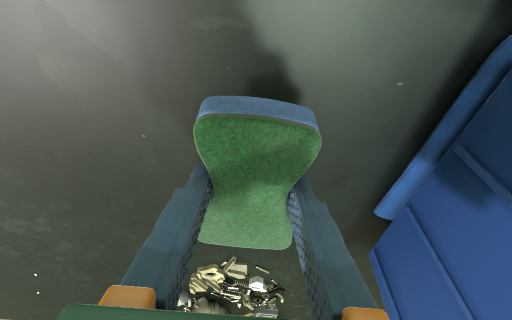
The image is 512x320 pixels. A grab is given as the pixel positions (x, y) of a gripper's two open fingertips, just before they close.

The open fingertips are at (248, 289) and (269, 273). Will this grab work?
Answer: Yes

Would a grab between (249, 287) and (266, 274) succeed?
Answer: Yes

